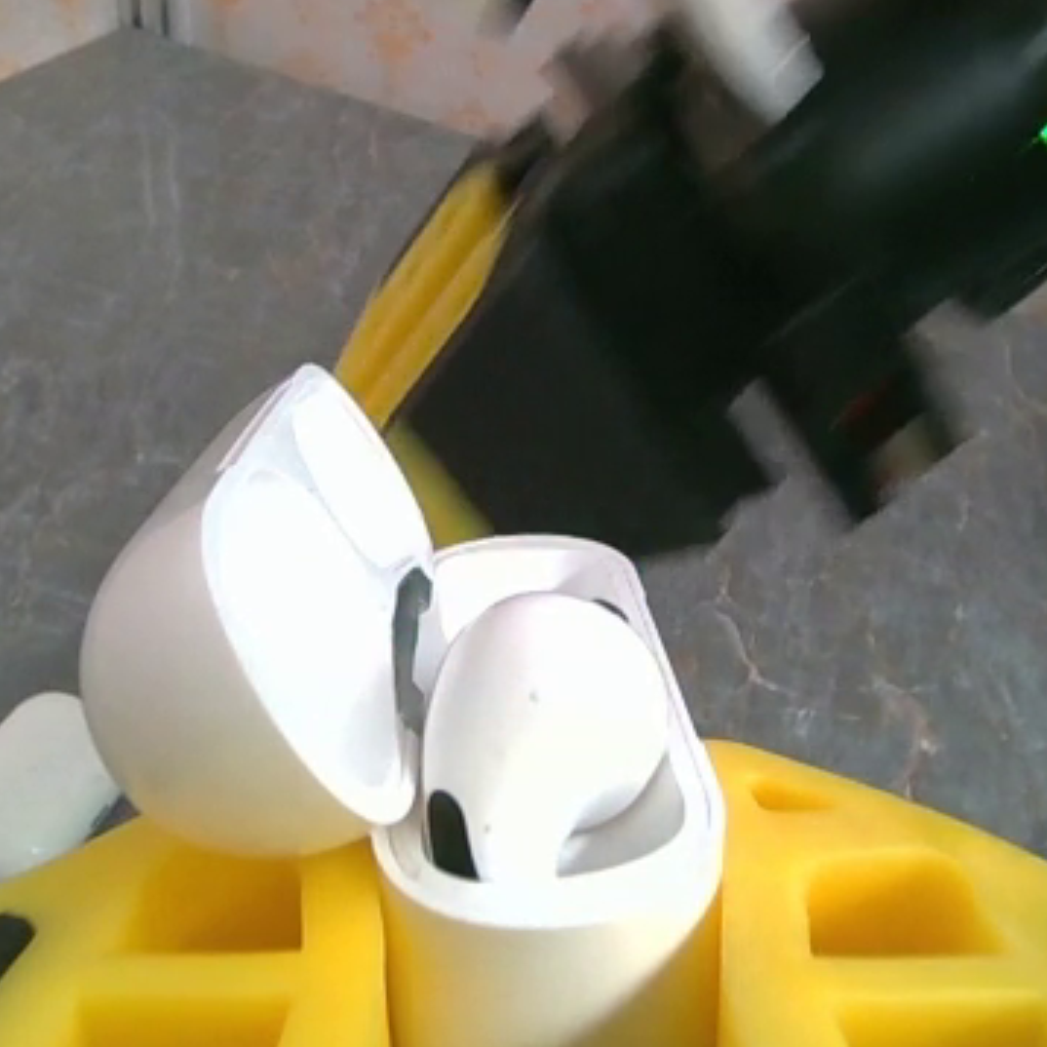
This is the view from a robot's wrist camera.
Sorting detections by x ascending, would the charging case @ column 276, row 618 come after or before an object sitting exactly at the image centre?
before
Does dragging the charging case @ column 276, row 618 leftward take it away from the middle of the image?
yes
